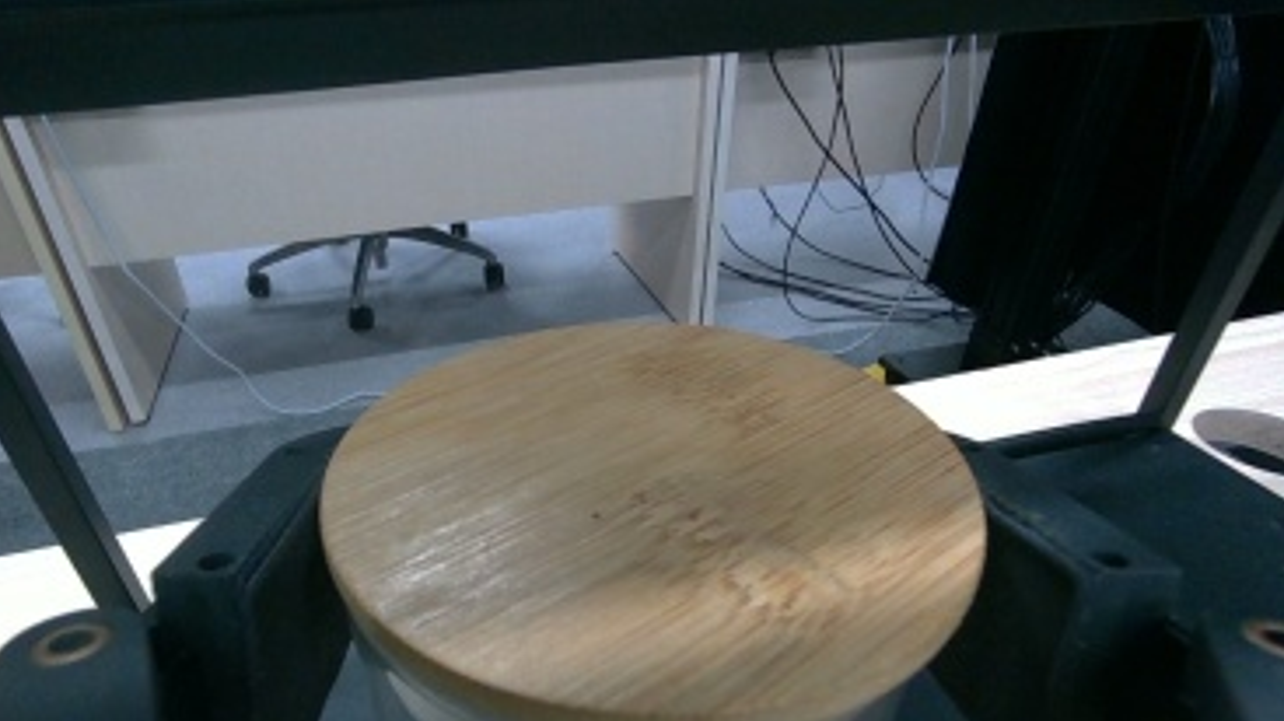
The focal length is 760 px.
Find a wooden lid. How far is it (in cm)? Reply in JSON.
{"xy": [652, 519], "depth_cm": 6.3}
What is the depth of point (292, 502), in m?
0.075
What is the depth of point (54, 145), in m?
1.198
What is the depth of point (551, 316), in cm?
182.5
